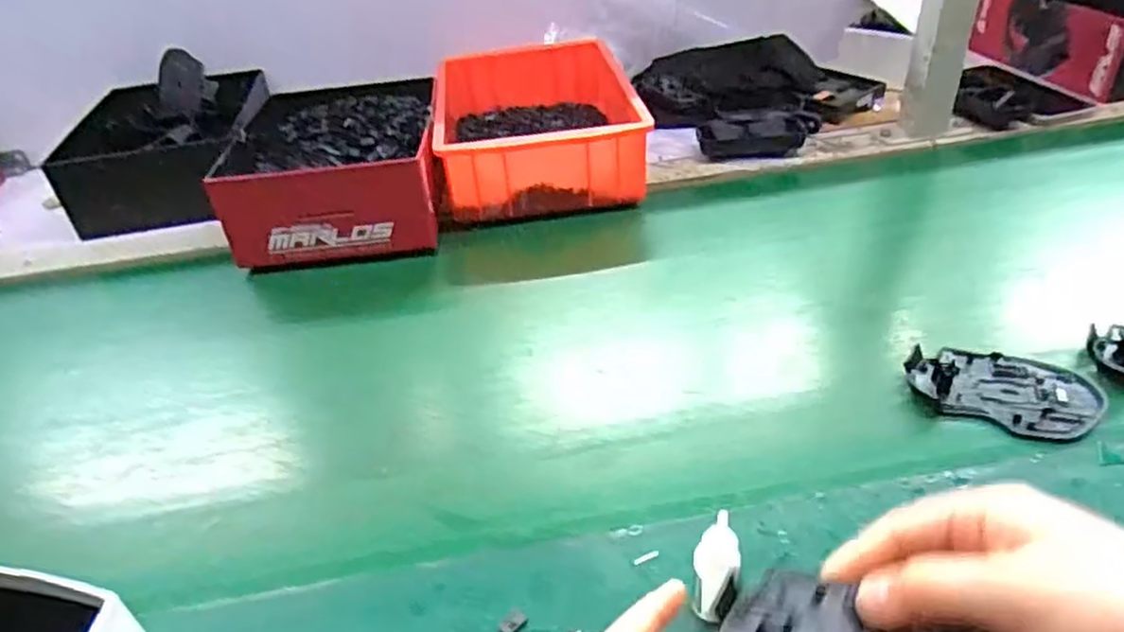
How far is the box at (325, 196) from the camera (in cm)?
74.3
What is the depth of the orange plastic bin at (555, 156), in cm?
79.4
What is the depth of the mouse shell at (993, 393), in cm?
48.7
